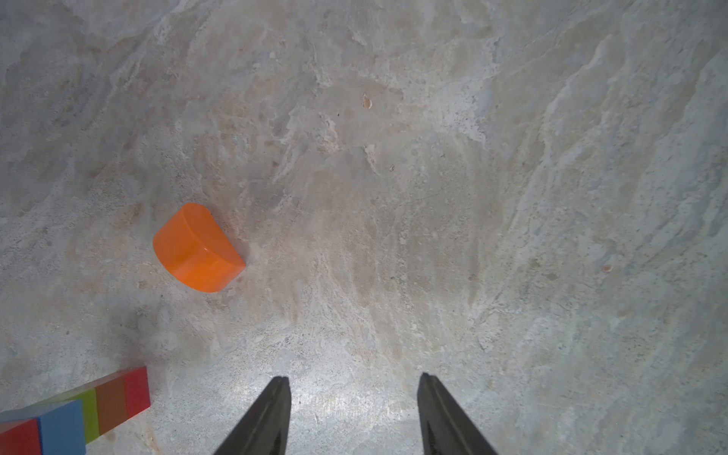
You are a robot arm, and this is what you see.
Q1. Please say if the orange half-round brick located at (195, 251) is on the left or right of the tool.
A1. Easy: left.

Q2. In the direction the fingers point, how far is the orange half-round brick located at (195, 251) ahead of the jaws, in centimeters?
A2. Around 9.4 centimeters to go.

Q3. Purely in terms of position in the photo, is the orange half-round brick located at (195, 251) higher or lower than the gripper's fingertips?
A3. The orange half-round brick located at (195, 251) is higher in the photo.

